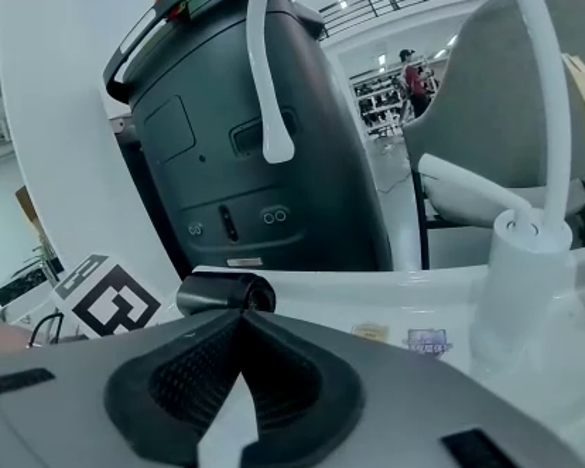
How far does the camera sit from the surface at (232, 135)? It's about 36.5 cm away.
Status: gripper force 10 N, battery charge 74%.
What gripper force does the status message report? The reported gripper force is 10 N.
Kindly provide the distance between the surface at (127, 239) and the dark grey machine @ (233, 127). I get 37.5 cm.
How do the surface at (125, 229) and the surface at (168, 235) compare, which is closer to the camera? The surface at (125, 229) sits closer.
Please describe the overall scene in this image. The view looks out over a grey gripper with a dark textured opening, toward a glossy white surface. A large dark grey object stands behind that surface, with a black-and-white patterned cube to the left and a white fixture to the right. In the background, a person in a red top stands in a bright indoor space near some racks.
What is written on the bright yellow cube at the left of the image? The cube is black and white, not yellow.
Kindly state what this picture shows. The picture shows a gripper's view of a white surface with a large dark grey object behind it, inside a brightly lit room with a person in the distance.
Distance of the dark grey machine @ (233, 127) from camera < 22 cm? no
